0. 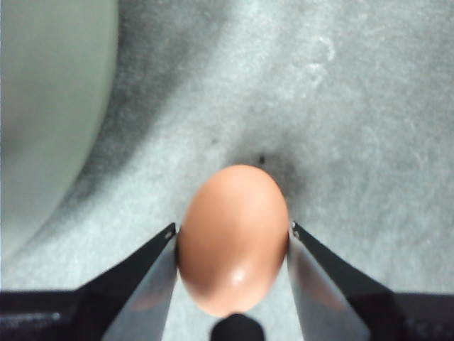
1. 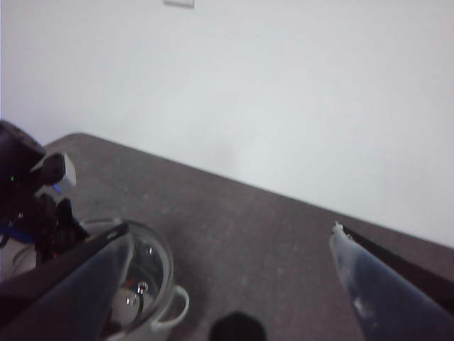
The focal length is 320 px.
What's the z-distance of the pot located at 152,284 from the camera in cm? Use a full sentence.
Judging by eye, the pot located at 152,284 is 55.9 centimetres from the camera.

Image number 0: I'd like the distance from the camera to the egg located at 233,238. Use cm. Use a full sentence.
The camera is separated from the egg located at 233,238 by 10.8 centimetres.

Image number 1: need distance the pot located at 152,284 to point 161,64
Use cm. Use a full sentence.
The segment joining the pot located at 152,284 and point 161,64 has a length of 57.0 centimetres.

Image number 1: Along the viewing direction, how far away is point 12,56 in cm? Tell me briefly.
Point 12,56 lies at roughly 102.5 centimetres from the camera.

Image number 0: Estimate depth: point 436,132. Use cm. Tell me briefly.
Point 436,132 has a depth from the camera of 14.0 centimetres.

